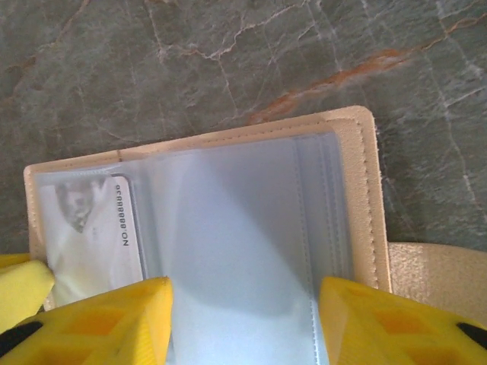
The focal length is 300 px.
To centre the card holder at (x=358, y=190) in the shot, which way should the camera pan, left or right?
Right.

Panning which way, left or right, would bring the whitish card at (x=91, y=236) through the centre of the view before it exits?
Left.

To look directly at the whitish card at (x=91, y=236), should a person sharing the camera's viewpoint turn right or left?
Left.

